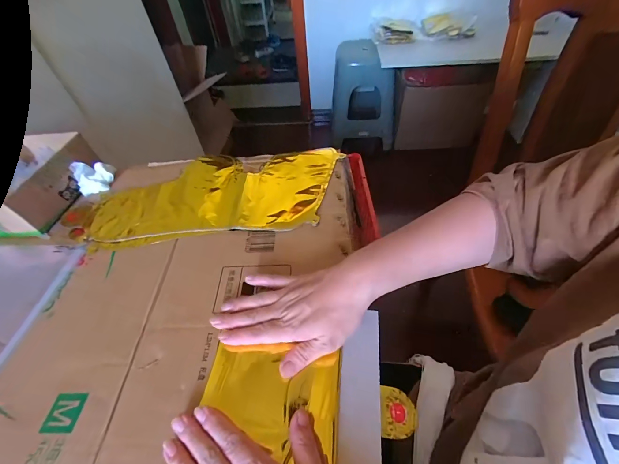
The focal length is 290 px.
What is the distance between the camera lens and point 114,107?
1.063m

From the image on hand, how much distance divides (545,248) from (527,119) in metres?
0.832

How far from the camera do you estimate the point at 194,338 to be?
12.66 inches

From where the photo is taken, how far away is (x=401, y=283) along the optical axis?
305 millimetres

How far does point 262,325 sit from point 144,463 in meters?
0.150

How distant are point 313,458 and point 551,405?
7.26 inches

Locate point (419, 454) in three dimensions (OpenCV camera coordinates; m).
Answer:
(0.130, 0.261, 0.341)

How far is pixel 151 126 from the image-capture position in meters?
1.098

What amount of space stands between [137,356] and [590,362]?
0.388 m

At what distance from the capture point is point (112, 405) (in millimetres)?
284

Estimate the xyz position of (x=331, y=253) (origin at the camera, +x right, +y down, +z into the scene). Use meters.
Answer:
(0.030, 0.029, 0.391)

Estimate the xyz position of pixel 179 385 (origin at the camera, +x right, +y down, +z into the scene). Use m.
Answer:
(-0.131, 0.155, 0.293)

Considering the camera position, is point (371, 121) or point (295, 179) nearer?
point (295, 179)

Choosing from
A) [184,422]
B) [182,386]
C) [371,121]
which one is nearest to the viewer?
[184,422]

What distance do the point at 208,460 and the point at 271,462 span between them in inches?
2.02

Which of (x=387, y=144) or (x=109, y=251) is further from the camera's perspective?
(x=387, y=144)

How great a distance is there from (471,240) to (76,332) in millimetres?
455

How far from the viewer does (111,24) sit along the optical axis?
0.986 meters

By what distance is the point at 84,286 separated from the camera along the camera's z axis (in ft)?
1.249

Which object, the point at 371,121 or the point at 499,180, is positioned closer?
the point at 499,180

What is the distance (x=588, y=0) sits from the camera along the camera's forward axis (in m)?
0.581

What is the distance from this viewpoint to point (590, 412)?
17.2 centimetres

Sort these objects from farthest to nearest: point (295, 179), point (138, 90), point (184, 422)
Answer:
point (138, 90)
point (295, 179)
point (184, 422)
